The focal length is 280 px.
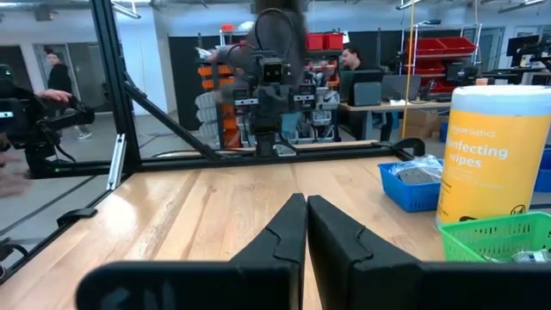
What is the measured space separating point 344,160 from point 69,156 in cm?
75.3

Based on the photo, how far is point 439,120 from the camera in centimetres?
344.4

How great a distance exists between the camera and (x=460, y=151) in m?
0.365

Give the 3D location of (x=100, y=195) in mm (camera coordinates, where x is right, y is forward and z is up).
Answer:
(-377, 597, -79)

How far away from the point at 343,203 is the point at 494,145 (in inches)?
10.13

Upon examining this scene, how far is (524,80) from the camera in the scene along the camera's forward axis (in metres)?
4.010

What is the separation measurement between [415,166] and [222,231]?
1.217 feet

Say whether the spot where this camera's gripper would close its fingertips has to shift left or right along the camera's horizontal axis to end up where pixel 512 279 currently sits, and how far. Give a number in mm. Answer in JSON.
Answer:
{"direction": "right", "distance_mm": 20}

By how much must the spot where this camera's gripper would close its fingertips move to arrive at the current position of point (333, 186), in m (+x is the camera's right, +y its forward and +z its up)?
(0.109, 0.493, -0.042)

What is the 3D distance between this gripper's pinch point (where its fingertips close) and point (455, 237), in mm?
329

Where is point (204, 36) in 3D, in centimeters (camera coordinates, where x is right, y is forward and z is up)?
(-103.6, 399.4, 172.7)

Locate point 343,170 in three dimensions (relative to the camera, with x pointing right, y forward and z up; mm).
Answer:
(160, 686, -31)

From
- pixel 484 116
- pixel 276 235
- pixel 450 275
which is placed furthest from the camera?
pixel 484 116

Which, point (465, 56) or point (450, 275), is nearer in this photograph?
point (450, 275)

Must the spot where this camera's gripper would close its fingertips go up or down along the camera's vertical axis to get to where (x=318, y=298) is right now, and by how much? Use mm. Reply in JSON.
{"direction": "down", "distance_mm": 142}

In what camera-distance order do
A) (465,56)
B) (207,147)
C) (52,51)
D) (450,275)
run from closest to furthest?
(450,275) < (207,147) < (465,56) < (52,51)

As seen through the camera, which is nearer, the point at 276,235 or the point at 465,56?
the point at 276,235

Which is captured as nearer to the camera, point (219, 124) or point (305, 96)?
point (305, 96)

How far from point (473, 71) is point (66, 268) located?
2939 mm

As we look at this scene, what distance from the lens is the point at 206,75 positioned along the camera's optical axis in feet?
8.449

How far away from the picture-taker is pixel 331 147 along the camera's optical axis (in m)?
0.806

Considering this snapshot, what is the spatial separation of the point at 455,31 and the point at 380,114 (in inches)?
97.82

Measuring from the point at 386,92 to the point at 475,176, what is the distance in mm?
1966

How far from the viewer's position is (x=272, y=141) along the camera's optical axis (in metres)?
0.754

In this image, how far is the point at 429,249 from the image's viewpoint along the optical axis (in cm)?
39.6

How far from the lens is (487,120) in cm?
33.3

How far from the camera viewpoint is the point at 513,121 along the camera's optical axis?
32.0cm
